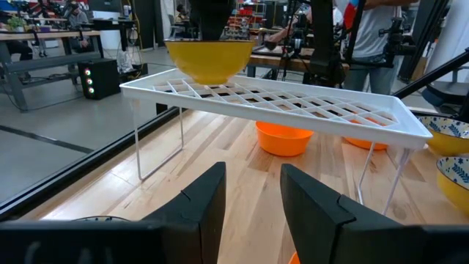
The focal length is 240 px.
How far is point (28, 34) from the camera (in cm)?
205.9
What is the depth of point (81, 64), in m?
2.949
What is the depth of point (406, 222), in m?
0.324
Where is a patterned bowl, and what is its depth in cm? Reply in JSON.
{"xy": [453, 166], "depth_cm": 38.0}
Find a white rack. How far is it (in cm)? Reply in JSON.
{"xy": [368, 116], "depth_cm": 27.7}
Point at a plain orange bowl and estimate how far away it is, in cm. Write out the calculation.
Position in the image: (283, 140)
Edges: (258, 136), (306, 145)
Apparent size = sqrt((306 - 258)^2 + (145 - 136)^2) = 49 px
Physical size ≈ 9.5 cm
Depth = focal length * physical size / apparent size = 240 * 9.5 / 49 = 46.5 cm
